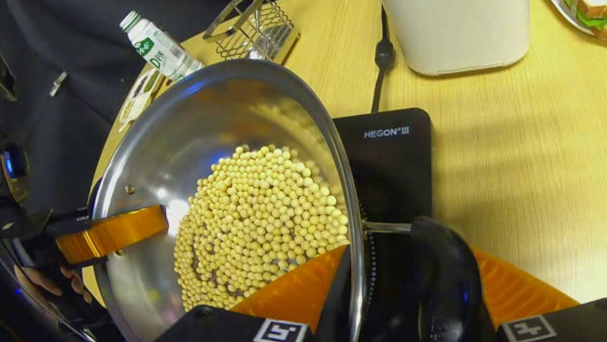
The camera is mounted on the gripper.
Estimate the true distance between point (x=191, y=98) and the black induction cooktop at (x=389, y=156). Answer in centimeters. about 15.8 cm
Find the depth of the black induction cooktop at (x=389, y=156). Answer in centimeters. about 19.2 cm
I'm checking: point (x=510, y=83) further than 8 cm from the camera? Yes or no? yes
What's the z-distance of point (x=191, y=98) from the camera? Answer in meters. about 0.221 m
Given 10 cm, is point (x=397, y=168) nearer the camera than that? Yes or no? no
